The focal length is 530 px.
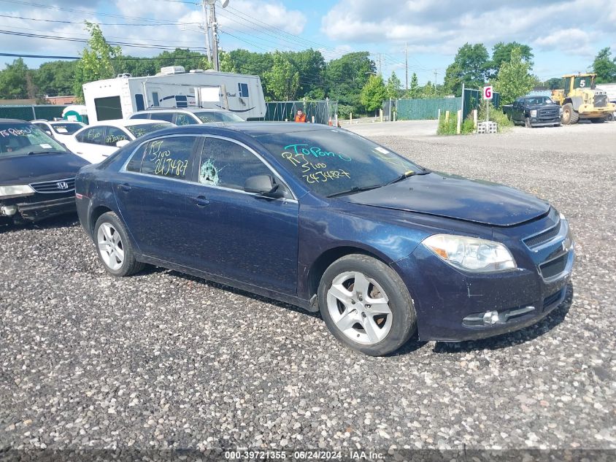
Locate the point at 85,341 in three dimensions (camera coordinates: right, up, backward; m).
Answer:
(-1.78, -0.88, -4.23)

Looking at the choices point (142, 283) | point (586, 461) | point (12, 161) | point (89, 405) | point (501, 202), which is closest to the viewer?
point (586, 461)

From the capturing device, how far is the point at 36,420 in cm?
318

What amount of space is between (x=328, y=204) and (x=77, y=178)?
3573mm

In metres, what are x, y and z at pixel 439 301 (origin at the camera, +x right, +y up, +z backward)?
(0.84, -0.46, -3.40)

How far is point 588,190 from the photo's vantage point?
9.68m

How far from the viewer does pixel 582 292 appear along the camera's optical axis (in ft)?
15.5

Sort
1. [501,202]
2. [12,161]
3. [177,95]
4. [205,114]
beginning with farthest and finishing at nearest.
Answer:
[177,95] → [205,114] → [12,161] → [501,202]

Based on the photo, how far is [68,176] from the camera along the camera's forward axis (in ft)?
26.3

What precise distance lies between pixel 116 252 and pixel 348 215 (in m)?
3.04

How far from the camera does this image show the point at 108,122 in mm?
10808

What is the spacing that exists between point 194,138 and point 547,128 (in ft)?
100

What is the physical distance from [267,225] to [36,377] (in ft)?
6.40

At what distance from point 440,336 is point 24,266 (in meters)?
5.04

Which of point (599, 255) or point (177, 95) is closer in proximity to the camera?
point (599, 255)

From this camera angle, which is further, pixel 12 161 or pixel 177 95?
pixel 177 95

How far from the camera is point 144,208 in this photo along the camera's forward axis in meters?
5.11

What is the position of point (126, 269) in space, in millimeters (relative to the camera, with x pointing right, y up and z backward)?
(-1901, -405, -5552)

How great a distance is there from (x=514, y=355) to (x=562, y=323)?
708mm

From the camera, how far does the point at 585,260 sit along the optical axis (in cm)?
560

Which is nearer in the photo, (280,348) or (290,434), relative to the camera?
(290,434)

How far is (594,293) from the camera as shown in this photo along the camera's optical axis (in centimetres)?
471

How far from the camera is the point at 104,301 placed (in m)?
5.04
